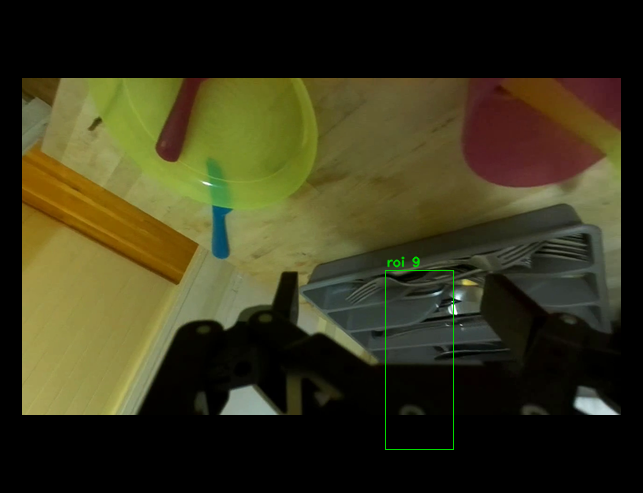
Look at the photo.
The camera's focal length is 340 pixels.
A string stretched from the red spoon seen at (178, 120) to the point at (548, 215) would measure 33.5 cm.
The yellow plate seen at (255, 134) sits 30.5 cm from the camera.
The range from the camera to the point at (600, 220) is 31.7 cm.
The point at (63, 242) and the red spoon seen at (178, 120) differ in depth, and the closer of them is the red spoon seen at (178, 120).
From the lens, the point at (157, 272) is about 264.2 cm away.
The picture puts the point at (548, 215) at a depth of 30.5 cm.
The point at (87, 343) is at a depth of 225.1 cm.
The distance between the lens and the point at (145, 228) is 217.6 cm.
